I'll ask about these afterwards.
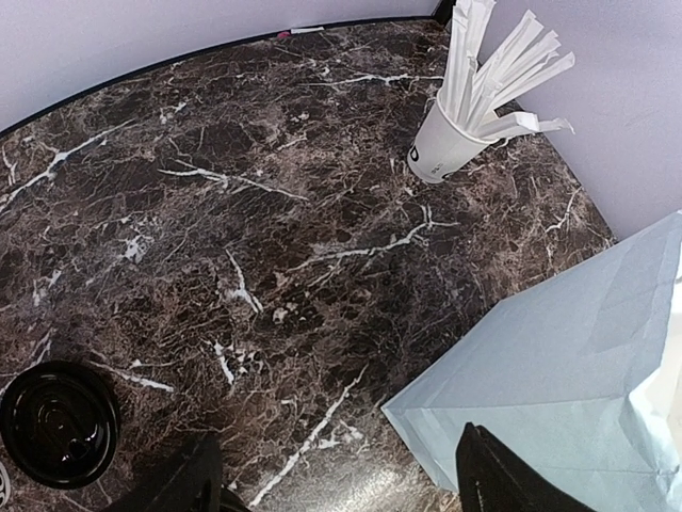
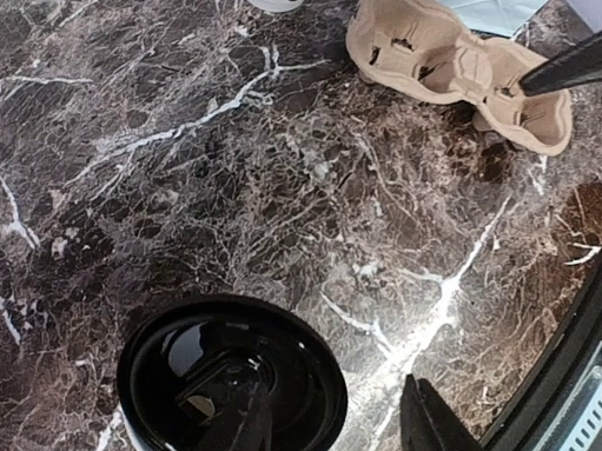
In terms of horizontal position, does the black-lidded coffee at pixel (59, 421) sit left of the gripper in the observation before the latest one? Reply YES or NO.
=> YES.
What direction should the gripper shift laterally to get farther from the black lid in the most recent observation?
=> Right.
